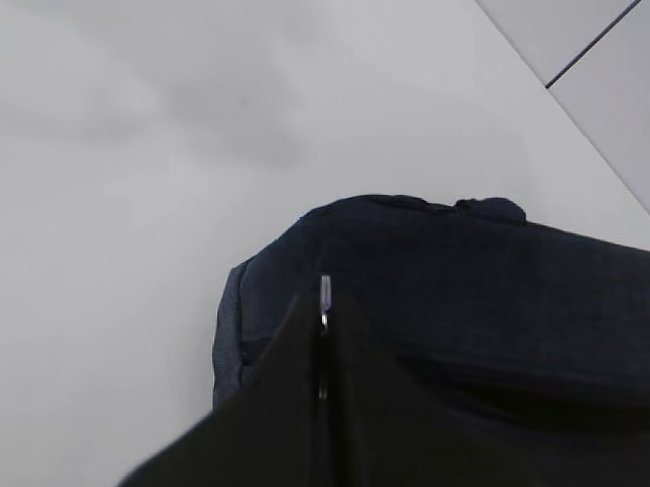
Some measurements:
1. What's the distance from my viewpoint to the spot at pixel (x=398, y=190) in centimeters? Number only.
41.0
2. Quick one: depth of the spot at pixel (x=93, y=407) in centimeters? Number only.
28.9
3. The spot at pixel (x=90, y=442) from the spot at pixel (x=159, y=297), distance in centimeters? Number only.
8.9
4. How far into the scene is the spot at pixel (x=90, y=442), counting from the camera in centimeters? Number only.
28.2
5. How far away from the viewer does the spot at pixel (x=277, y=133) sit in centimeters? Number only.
40.1
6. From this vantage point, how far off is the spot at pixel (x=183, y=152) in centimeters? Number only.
37.1
